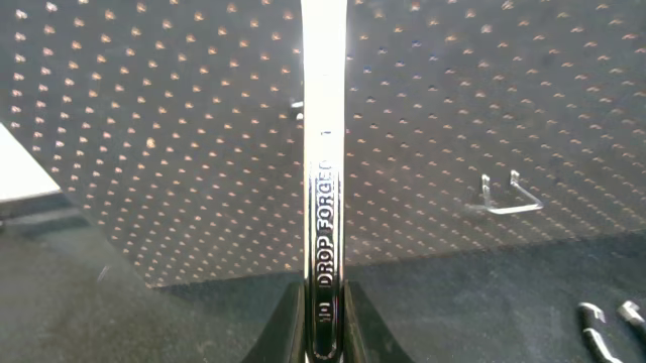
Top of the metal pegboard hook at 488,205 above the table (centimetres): 11
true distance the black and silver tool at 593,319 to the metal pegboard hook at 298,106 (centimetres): 36
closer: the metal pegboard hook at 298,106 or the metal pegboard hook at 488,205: metal pegboard hook at 298,106
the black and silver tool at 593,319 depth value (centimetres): 32
